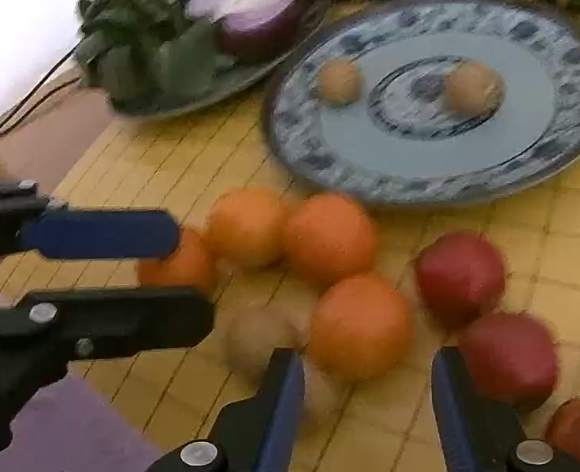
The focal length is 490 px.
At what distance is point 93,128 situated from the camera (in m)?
0.36

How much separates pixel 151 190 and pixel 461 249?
185 mm

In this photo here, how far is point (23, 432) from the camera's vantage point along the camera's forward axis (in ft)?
0.62

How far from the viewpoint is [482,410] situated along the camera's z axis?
86 millimetres

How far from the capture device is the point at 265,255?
0.611 ft

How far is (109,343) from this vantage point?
4.60 inches

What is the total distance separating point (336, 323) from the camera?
144 millimetres

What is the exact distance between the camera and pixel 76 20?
17.95 inches

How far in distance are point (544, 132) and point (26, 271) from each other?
0.971 feet

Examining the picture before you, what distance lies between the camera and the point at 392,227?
0.629ft

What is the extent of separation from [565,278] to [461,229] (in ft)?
0.15

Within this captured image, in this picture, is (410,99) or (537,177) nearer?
(537,177)

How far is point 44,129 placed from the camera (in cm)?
40.6

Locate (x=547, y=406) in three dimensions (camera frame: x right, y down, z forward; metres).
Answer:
(0.078, 0.053, 0.128)

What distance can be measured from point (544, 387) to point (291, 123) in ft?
0.56

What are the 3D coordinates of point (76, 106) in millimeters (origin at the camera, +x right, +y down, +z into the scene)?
(-200, -116, 405)

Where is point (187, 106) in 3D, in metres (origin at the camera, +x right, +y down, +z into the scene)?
(-0.062, -0.074, 0.273)

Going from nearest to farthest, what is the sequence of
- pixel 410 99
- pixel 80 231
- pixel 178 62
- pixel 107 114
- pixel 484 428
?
pixel 484 428 → pixel 80 231 → pixel 410 99 → pixel 178 62 → pixel 107 114

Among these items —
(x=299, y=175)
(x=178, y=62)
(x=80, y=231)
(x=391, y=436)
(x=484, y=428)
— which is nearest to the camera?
(x=484, y=428)

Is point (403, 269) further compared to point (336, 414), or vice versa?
point (403, 269)

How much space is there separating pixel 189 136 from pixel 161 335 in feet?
0.59

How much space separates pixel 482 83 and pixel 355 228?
0.325ft

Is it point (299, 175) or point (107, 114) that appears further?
point (107, 114)
